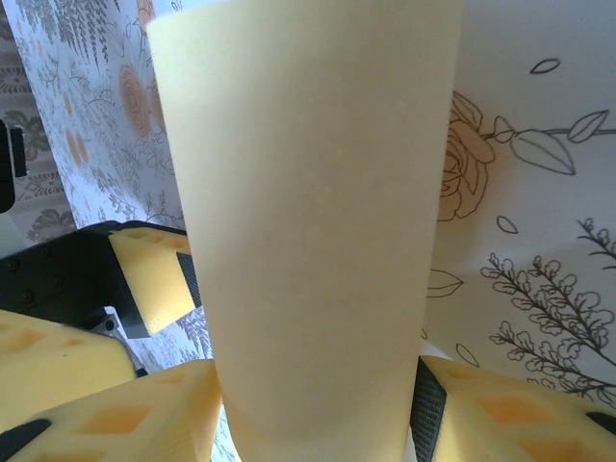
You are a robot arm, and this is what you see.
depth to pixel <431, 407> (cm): 7.7
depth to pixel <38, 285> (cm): 16.8
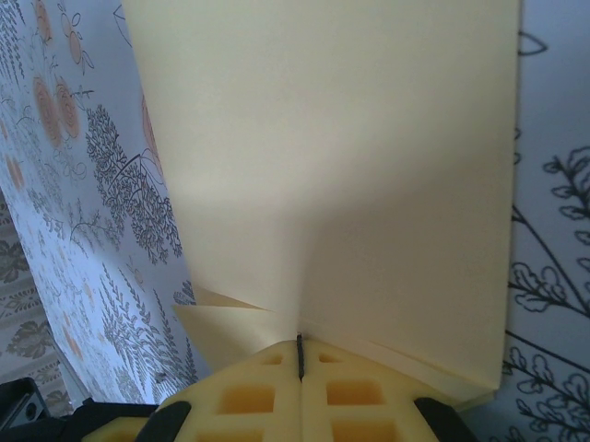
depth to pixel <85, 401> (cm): 49.6
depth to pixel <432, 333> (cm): 6.5
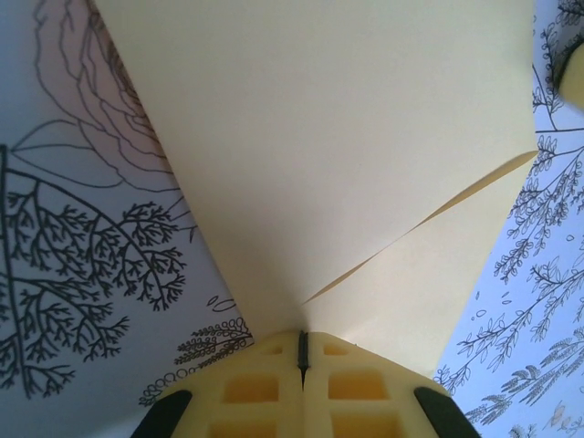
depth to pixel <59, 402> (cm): 7.1
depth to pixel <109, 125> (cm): 5.9
